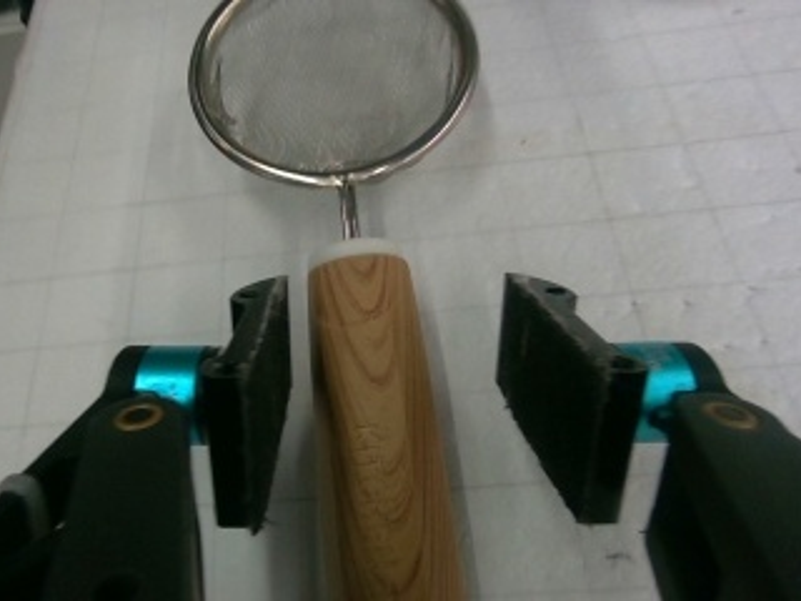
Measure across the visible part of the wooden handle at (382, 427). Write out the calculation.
Physical size ≈ 2.0 cm
Edges: (322, 437), (436, 419)
Size in the image = √((436 − 322)² + (437 − 419)²) = 115 px
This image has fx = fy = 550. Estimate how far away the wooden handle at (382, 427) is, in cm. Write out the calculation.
Depth = focal length × physical size ÷ size in the image = 550 × 2.0 ÷ 115 = 9.6 cm
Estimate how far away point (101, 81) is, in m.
0.173
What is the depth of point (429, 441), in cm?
9.4
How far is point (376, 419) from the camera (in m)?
0.093
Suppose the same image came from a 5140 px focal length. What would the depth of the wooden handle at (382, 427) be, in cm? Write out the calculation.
Depth = focal length × physical size ÷ size in the image = 5140 × 2.0 ÷ 115 = 89.4 cm
